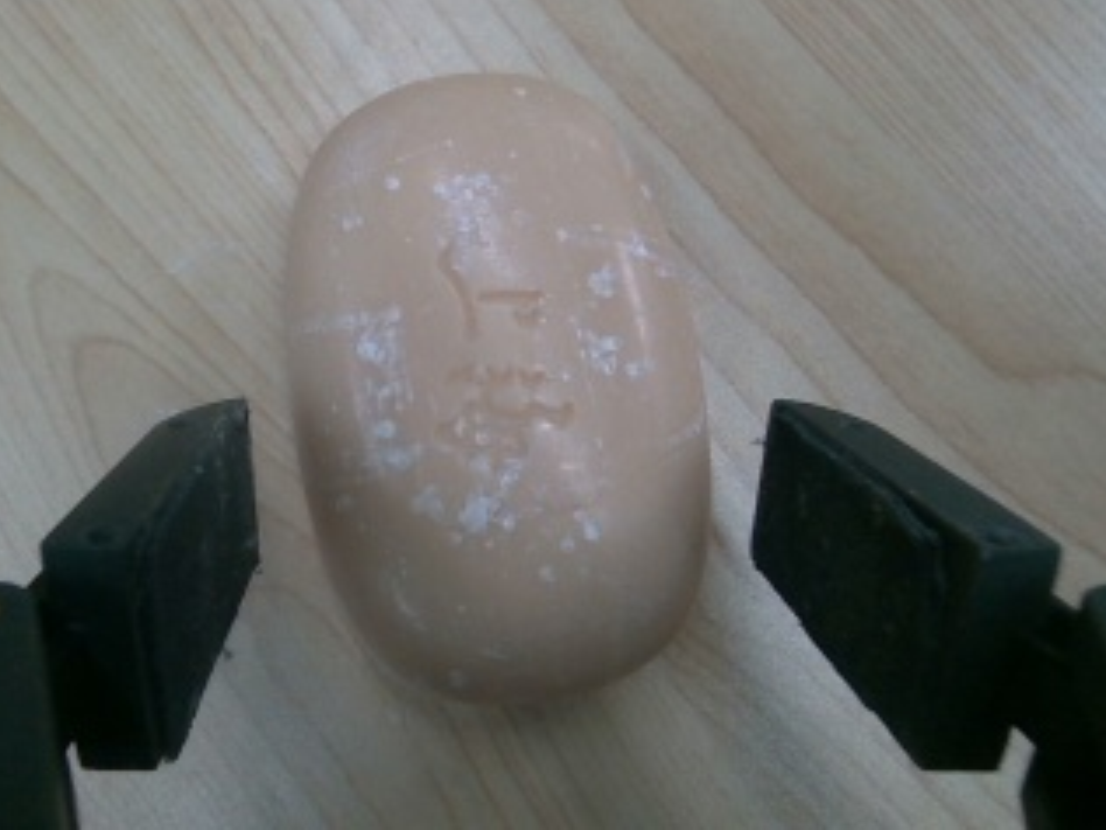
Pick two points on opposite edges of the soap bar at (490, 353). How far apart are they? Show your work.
Physical size: about 8.7 cm
Edge pixels: (444, 77), (547, 692)
Size in the image = sqrt((547 - 444)^2 + (692 - 77)^2) = 624 px
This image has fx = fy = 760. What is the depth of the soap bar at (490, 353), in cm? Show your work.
Depth = focal length * physical size / size in the image = 760 * 8.7 / 624 = 10.6 cm
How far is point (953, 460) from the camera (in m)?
0.119
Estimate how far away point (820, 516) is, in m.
0.083
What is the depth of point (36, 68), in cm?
13.9
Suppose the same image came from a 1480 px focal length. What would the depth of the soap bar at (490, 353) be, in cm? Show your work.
Depth = focal length * physical size / size in the image = 1480 * 8.7 / 624 = 20.6 cm
